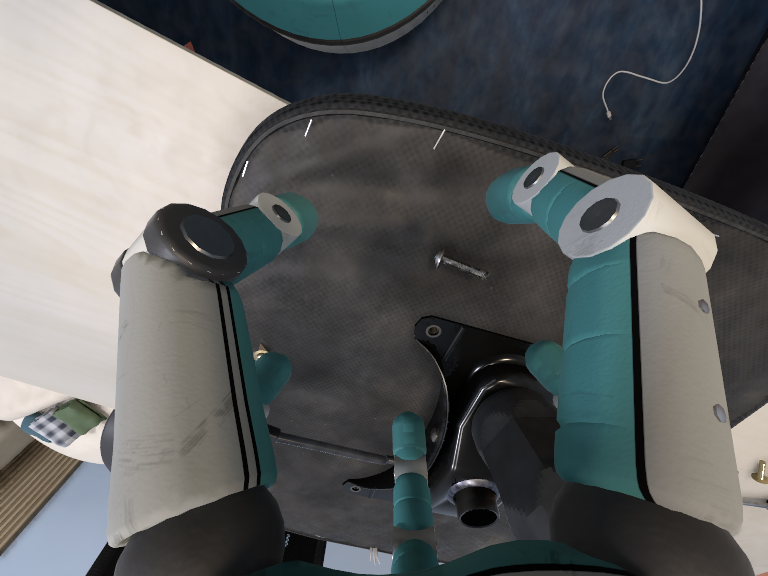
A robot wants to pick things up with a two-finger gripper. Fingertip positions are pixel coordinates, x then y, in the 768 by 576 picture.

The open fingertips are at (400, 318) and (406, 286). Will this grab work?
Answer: No

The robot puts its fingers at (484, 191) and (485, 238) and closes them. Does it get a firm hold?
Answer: No

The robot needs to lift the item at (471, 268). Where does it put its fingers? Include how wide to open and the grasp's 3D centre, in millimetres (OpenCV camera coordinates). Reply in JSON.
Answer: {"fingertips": [[450, 277], [464, 240]], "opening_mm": 28, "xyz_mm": [50, -19, 212]}

